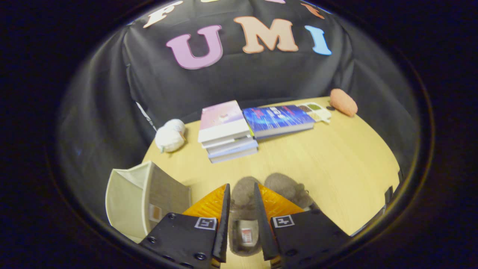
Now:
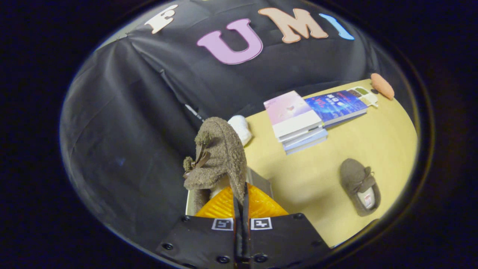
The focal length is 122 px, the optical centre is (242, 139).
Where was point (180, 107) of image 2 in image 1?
[131, 103]
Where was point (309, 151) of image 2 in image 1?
[235, 161]
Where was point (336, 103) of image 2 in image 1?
[276, 115]
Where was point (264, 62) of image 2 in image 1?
[219, 70]
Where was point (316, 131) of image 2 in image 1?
[245, 141]
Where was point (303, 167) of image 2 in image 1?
[225, 178]
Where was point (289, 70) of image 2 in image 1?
[242, 81]
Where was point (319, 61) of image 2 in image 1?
[277, 75]
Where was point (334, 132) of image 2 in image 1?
[268, 145]
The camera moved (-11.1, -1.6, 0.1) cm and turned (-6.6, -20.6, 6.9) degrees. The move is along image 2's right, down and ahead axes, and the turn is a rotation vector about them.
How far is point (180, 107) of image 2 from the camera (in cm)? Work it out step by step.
Match in image 1: (131, 103)
Lens distortion: too large to triangulate
Depth ≈ 67.9 cm
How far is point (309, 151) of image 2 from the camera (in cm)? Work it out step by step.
Match in image 1: (235, 161)
Lens distortion: too large to triangulate
Depth ≈ 38.9 cm
